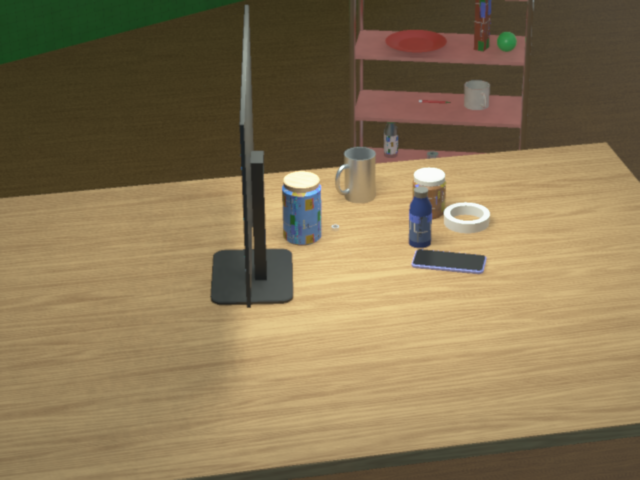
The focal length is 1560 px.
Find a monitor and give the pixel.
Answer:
(267, 261)

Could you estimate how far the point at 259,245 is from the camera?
125.56 inches

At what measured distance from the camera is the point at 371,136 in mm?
5734

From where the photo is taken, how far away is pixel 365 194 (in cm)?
354.1

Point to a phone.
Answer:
[449, 261]

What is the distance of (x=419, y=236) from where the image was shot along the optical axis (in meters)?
3.347

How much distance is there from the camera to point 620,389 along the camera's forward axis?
9.451ft

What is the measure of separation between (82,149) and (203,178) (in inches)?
20.44

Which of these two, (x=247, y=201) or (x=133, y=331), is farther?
(x=133, y=331)

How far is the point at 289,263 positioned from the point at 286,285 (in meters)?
0.092

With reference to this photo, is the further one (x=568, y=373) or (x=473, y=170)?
(x=473, y=170)

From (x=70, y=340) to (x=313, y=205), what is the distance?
61.6cm

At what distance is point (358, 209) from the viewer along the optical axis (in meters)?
3.525

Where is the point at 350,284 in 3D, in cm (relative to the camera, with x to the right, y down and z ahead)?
(6.3, 9.2, 323.0)

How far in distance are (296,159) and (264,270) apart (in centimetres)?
237.8

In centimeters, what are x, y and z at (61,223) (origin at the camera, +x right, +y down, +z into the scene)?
(-57.8, -3.7, 348.2)

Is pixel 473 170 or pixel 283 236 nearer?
pixel 283 236

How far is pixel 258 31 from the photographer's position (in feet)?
21.941

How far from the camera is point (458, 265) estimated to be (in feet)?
10.755
